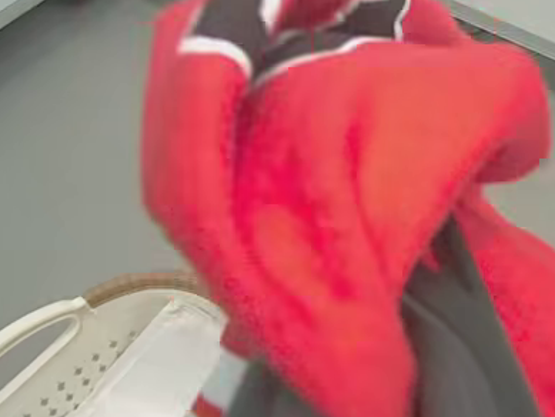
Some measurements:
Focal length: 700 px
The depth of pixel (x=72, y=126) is 73.2 cm.
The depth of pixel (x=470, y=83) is 9.5 cm.
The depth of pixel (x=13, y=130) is 73.2 cm.
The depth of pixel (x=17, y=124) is 73.6 cm.
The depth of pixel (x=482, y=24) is 68.5 cm.
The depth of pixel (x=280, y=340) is 7.3 cm.
